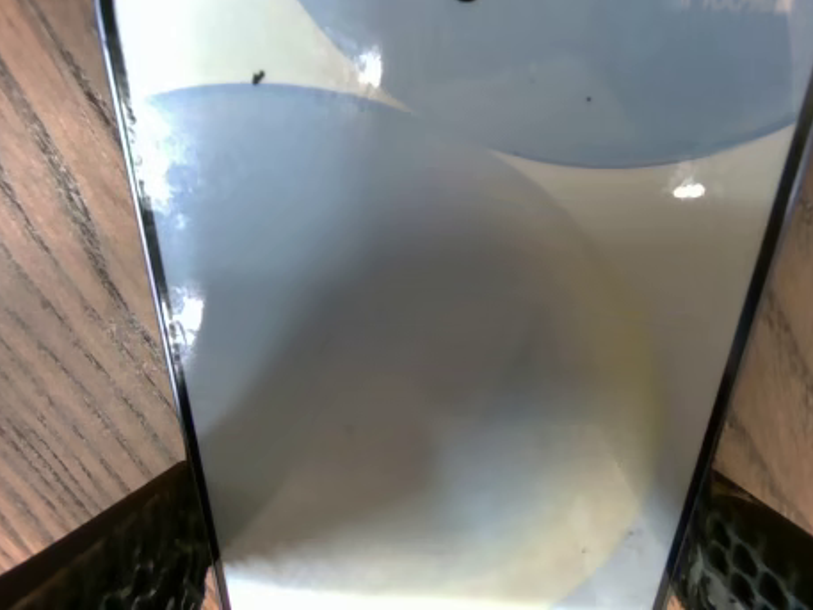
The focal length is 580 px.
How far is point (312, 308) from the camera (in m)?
0.07
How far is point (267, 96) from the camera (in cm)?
6.2
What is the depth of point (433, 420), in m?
0.08
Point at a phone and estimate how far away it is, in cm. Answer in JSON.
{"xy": [466, 159], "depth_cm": 6.4}
